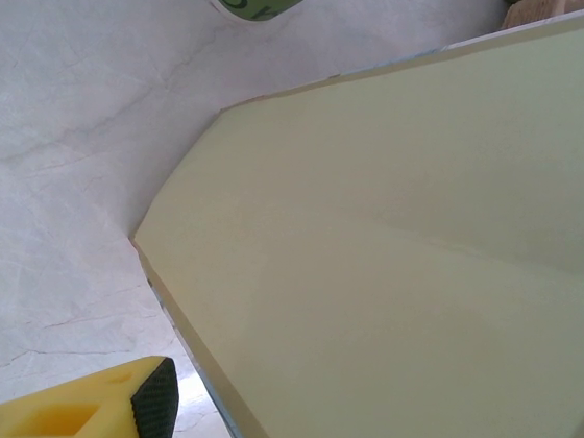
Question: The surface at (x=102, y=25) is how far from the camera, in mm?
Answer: The surface at (x=102, y=25) sits about 256 millimetres away.

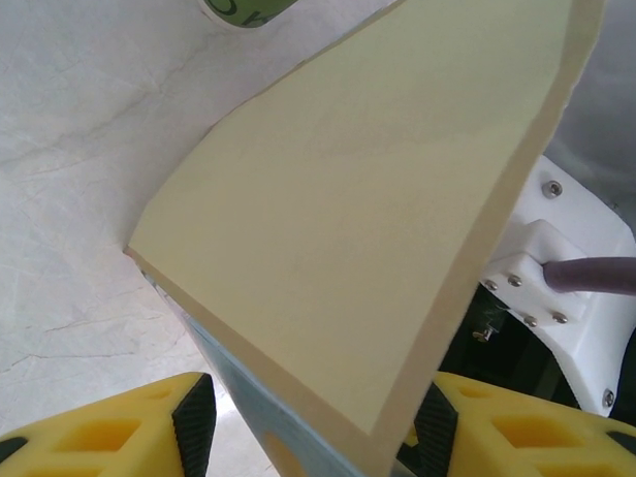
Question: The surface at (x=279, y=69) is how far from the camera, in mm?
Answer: The surface at (x=279, y=69) sits about 323 millimetres away.

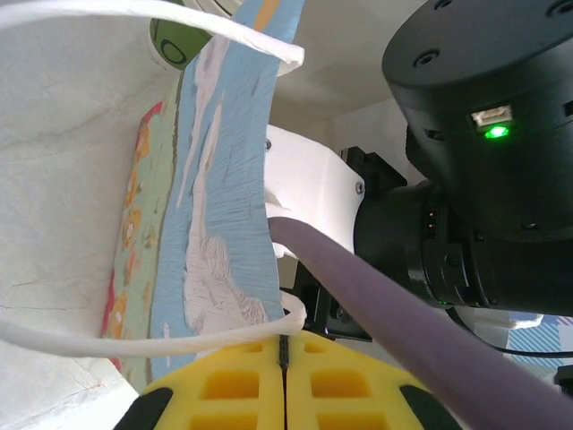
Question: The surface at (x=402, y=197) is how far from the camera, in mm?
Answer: The surface at (x=402, y=197) sits about 161 millimetres away.

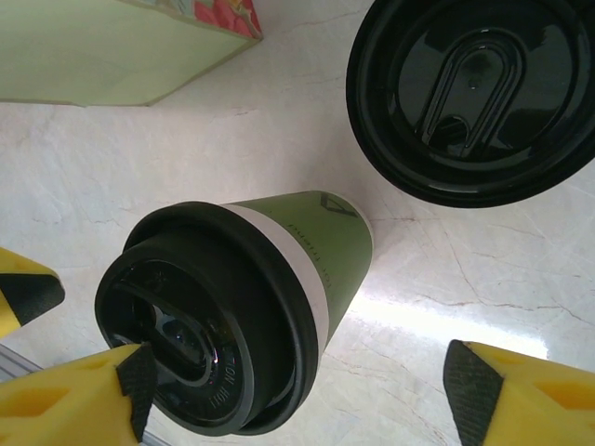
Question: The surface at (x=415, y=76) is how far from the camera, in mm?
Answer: The surface at (x=415, y=76) sits about 146 millimetres away.

